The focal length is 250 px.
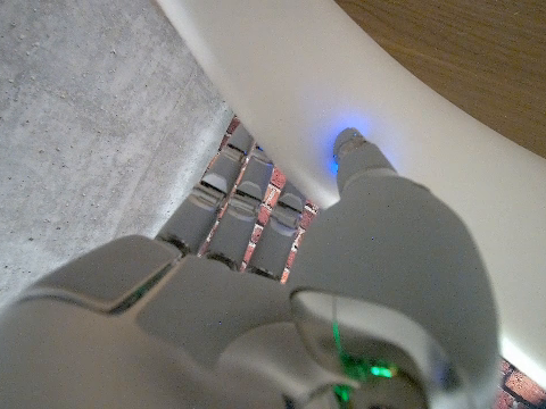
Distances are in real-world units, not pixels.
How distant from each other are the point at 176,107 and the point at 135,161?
19.9 centimetres

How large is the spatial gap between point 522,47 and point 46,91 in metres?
0.735

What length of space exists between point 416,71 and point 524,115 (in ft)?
0.434

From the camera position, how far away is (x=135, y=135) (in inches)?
28.83

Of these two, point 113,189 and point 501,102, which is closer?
point 501,102

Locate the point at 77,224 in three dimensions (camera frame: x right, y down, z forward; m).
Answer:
(-0.525, 0.051, 0.700)

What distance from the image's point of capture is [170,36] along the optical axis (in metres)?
0.687

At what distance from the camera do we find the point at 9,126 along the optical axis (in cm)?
49.3

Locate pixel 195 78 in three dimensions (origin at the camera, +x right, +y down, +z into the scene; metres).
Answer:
(-0.245, -0.366, 0.823)

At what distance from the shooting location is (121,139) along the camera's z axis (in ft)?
2.289

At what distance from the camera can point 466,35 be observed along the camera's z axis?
10.01 inches

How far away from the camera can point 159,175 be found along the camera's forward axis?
880 mm

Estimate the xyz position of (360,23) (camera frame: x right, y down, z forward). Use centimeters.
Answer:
(10.7, -20.5, 31.5)

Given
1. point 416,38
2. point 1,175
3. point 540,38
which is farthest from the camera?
point 1,175

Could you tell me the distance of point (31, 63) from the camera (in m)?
0.480

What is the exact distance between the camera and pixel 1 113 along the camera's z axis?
47.6cm

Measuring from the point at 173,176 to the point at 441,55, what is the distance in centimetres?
86.1

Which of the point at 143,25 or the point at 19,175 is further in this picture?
the point at 143,25

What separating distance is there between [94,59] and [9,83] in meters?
0.154

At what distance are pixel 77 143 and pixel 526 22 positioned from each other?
77.8 centimetres

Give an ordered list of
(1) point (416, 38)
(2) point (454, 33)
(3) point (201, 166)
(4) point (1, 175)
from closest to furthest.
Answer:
(2) point (454, 33)
(1) point (416, 38)
(4) point (1, 175)
(3) point (201, 166)

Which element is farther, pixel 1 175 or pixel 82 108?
pixel 82 108

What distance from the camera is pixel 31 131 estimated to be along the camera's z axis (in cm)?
52.4
